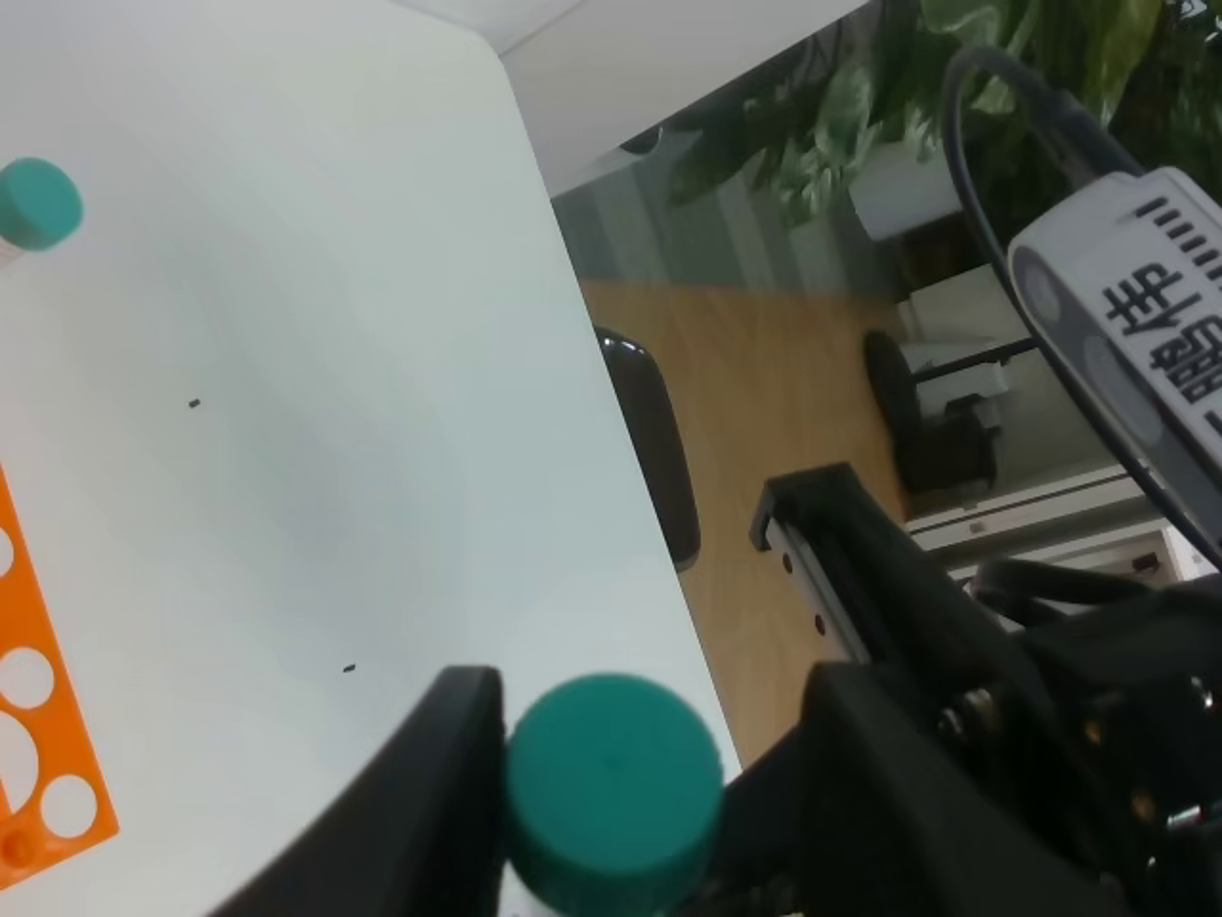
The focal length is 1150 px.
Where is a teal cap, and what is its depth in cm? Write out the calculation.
Pixel: (611, 793)
Opposite edges: (506, 794), (722, 794)
Size in the image = 722 - 506 = 216 px
True size ~ 1.9 cm
Depth = focal length * true size / size in the image = 1150 * 1.9 / 216 = 10.1 cm
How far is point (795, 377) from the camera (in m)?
3.035
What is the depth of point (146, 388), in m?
0.361
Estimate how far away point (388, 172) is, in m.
0.499
